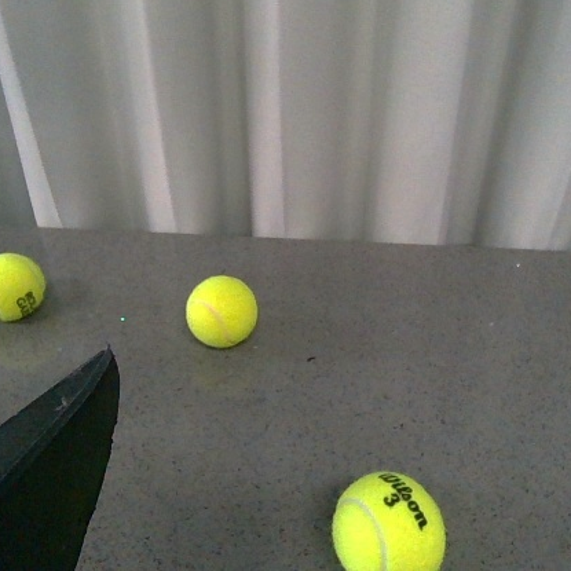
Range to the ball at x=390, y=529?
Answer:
12.0 inches
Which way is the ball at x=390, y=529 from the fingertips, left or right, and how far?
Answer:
1.8 inches right
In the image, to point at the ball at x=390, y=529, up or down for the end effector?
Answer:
down
